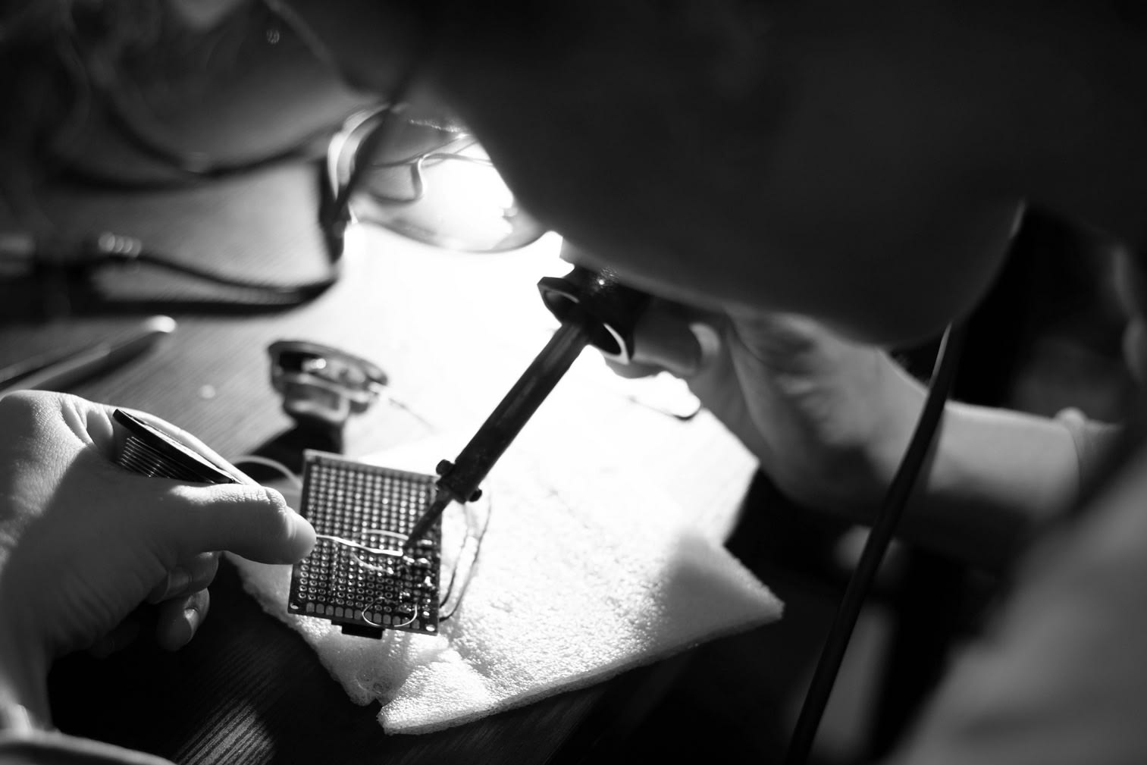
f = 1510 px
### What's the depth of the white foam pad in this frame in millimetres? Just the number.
596

